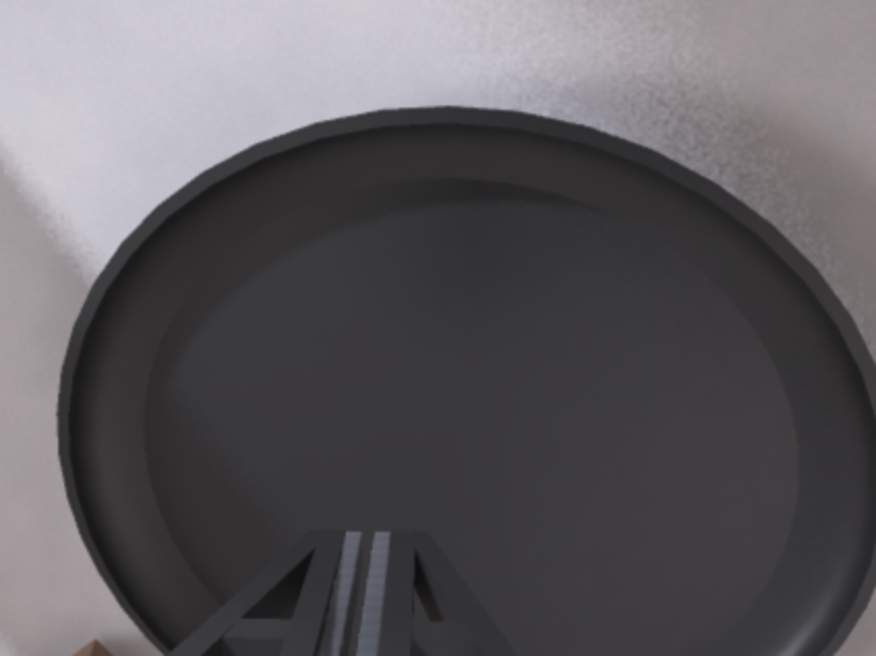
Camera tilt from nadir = 26°
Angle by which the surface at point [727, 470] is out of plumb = 90°
